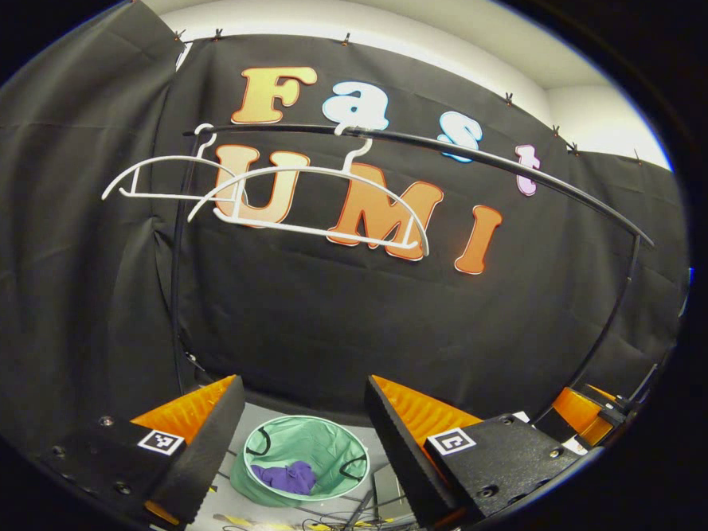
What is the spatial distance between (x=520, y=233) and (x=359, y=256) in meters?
0.628

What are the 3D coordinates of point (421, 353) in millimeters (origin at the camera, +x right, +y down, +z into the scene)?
(314, 434, 1047)

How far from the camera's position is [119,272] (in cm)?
58.6

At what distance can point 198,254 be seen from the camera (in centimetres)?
79.5

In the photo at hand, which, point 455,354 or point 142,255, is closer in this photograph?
point 142,255

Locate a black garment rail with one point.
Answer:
[514,166]

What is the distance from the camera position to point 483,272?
2.876 feet

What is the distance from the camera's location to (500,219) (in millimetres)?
802

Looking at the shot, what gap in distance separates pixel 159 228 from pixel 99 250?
0.855 ft

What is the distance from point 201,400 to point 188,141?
0.899m

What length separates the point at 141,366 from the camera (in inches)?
26.91

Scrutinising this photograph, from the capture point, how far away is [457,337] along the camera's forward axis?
0.986 m

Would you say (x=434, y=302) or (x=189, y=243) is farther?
(x=434, y=302)

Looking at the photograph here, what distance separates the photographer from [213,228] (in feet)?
2.504

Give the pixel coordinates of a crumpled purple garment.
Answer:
(287,478)

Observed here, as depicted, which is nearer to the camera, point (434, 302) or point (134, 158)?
point (134, 158)

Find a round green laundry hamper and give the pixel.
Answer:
(327,447)

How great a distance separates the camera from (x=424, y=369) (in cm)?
108.4

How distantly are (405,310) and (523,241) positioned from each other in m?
0.562

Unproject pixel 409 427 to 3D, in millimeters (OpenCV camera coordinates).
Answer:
(28, 78, 88)
